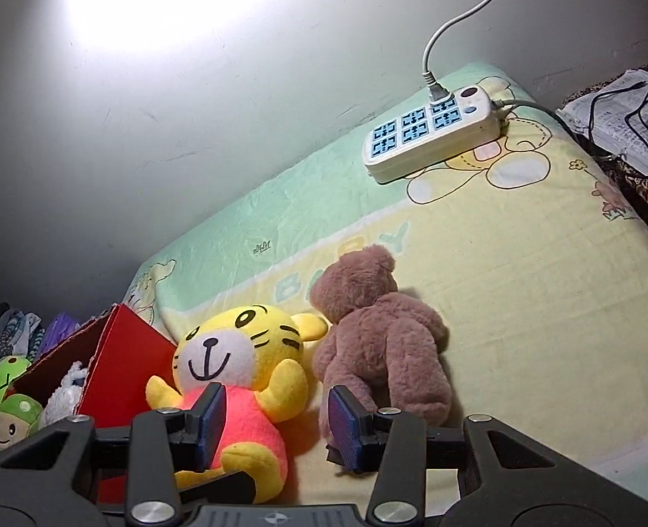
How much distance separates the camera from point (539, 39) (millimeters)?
526 millimeters
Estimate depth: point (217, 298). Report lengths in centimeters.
53.0 centimeters
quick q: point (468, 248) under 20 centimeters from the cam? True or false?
false
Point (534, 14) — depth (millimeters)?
501 millimeters
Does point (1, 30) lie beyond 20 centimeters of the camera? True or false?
true
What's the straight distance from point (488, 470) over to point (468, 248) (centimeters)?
29.1 centimeters
